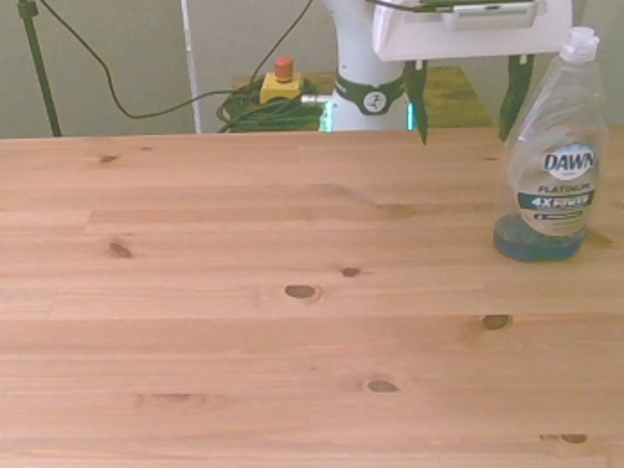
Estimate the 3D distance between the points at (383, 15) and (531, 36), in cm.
15.2
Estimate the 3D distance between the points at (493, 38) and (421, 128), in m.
0.12
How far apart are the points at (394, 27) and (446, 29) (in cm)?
5.2
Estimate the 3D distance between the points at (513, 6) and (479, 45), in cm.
4.9
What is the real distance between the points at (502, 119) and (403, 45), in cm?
14.5
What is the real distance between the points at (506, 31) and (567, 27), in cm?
6.0
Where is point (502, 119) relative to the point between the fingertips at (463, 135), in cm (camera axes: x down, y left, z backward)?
-1.7, -3.9, 1.4
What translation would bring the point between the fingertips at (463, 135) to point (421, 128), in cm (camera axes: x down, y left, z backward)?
-0.7, 4.9, 1.4
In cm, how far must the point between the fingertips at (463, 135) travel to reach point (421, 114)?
5.9
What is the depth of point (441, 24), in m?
0.71
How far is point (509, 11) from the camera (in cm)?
70.3
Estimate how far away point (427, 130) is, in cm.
76.8
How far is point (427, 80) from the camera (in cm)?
74.1
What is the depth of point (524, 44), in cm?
71.4
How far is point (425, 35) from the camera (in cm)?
71.2
